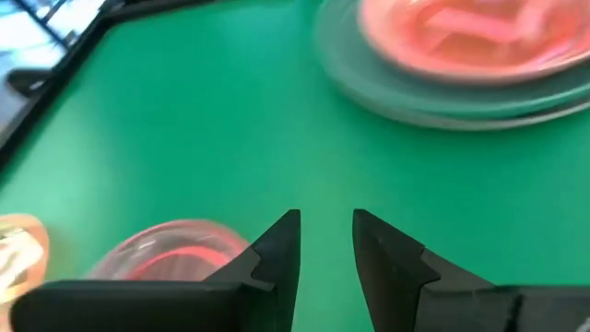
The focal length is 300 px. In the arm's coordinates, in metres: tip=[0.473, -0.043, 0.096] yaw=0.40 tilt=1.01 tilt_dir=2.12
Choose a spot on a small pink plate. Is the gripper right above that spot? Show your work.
Small pink plate: pixel (176, 249)
Spot straight below the gripper: (351, 288)
Error right in the image ~ -0.124 m
Error up in the image ~ 0.035 m
Image right, in the arm's axes = (cos(yaw), sin(yaw)) = (cos(0.40), sin(0.40)) = (0.921, 0.389)
Image up, in the arm's axes = (-sin(yaw), cos(yaw)) = (-0.389, 0.921)
Move = error right * image right + error up * image up = -0.124 * (0.921, 0.389) + 0.035 * (-0.389, 0.921) = (-0.128, -0.016) m
Goal = tip + move = (0.473, -0.043) + (-0.128, -0.016) = (0.345, -0.059) m
Distance to move = sqrt((-0.128)**2 + (-0.016)**2) = 0.129 m
Lined up (within 0.02 m)? 0.129 >= 0.02, so no
